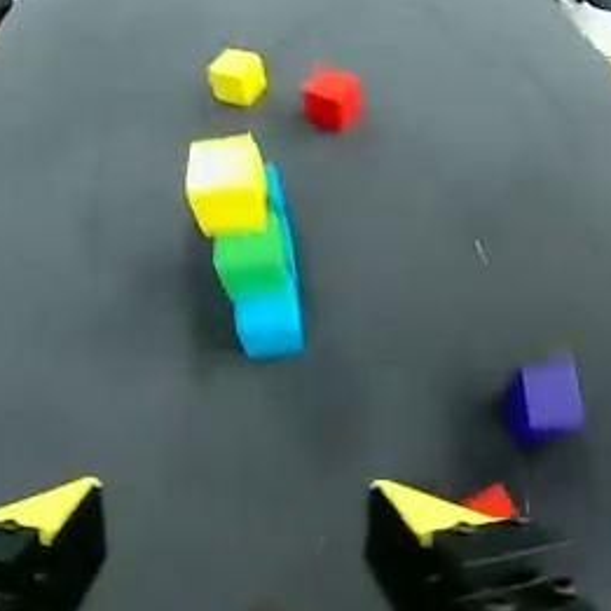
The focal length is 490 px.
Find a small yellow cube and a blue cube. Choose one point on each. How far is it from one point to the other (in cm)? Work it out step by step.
Small yellow cube: at (223, 169), depth: about 21.4 cm
Blue cube: at (270, 321), depth: about 24.1 cm
Difference in the image plane: about 7.2 cm
Depth difference = 24.1 - 21.4 = 2.7 cm
Distance = sqrt(difference in the image plane^2 + depth difference^2) = sqrt(7.2^2 + 2.7^2) = 7.7 cm
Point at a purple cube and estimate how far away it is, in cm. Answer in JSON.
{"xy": [546, 408], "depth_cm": 18.9}
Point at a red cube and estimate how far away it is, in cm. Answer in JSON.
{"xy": [333, 92], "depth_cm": 31.1}
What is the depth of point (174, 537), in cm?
22.8
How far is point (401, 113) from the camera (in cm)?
33.1
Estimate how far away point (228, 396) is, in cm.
25.9
